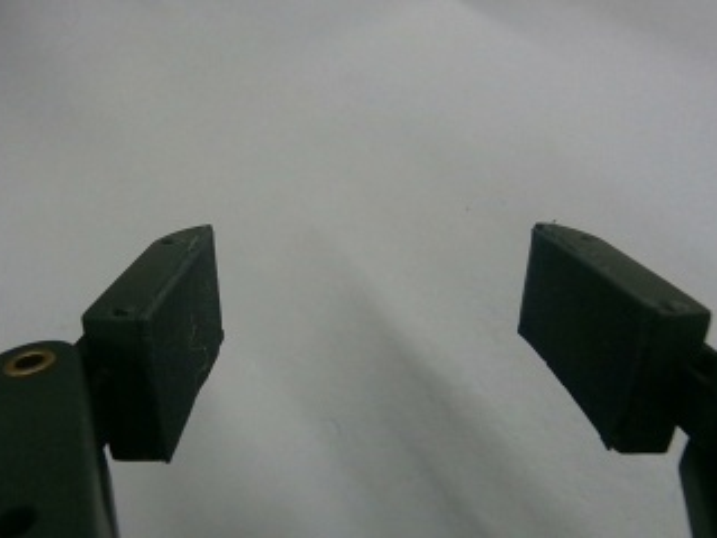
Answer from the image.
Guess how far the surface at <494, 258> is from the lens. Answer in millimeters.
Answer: The depth is 165 millimeters.
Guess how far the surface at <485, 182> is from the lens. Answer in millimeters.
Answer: The depth is 181 millimeters.
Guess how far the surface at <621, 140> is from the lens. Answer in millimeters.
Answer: The depth is 191 millimeters.
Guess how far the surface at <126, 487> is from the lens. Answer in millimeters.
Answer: The depth is 130 millimeters.
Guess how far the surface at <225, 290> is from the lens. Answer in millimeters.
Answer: The depth is 160 millimeters.
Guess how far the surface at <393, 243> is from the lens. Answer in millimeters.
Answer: The depth is 168 millimeters.
